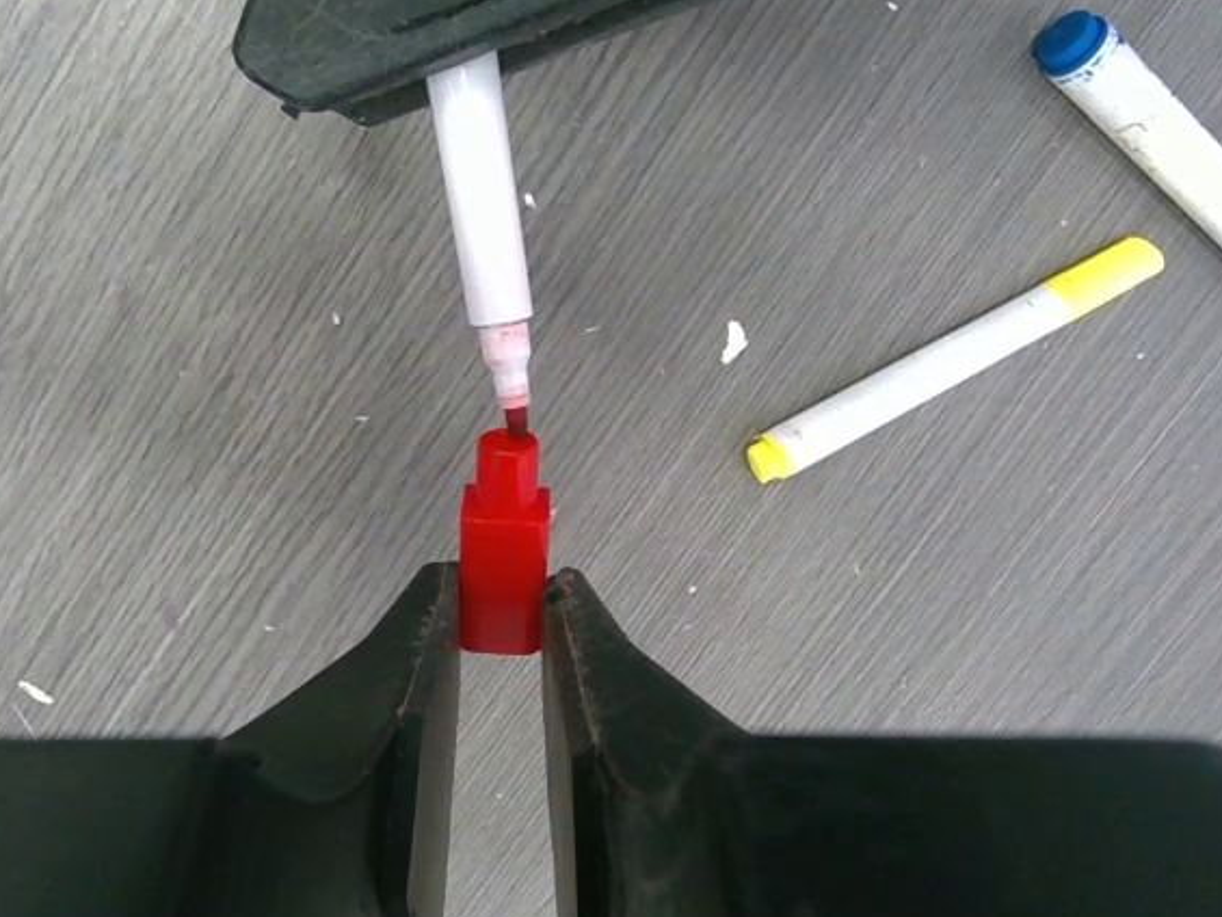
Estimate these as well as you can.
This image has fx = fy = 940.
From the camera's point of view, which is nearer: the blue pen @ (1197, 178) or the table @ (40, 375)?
It's the table.
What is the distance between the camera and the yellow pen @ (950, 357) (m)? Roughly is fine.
It's 0.24 m away.
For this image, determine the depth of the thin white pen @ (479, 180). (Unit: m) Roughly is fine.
Roughly 0.12 m from the viewpoint.
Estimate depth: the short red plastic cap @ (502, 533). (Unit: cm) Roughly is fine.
The camera is 13 cm from the short red plastic cap @ (502, 533).
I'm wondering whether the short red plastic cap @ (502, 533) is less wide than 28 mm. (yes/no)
yes
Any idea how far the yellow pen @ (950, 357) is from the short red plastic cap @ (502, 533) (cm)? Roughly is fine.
I get 16 cm.
